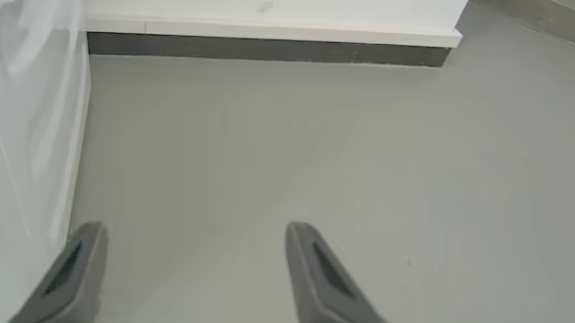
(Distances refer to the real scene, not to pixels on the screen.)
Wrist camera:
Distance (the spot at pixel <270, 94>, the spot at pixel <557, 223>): 0.480 m.
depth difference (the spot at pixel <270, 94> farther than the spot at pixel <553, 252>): 0.142 m.
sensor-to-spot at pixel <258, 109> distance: 0.797 m.
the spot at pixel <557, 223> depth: 0.744 m.
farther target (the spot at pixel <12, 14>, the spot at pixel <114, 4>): The spot at pixel <114, 4>.
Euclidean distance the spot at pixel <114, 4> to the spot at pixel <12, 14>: 0.523 m.
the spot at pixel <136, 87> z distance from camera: 0.780 m.
